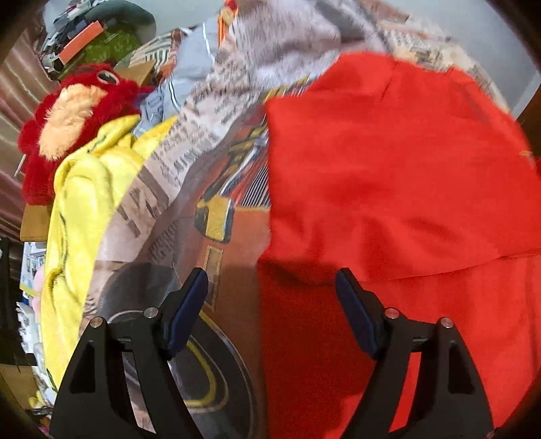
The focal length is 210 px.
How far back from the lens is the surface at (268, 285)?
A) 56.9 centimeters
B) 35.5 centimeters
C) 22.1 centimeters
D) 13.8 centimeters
D
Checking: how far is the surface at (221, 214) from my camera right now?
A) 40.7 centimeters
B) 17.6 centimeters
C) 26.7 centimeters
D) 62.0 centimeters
B
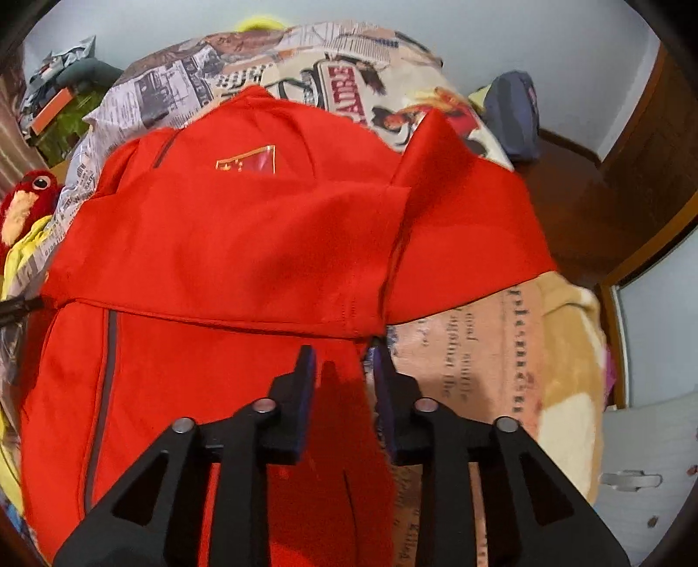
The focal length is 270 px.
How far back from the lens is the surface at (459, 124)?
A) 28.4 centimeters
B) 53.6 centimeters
A
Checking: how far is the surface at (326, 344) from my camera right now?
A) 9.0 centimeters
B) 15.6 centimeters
B
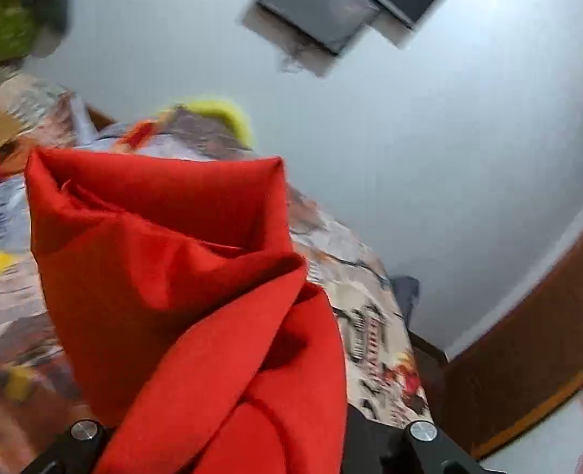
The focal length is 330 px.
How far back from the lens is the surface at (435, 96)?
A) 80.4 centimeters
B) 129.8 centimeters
B
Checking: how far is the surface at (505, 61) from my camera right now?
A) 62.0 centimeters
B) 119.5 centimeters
B
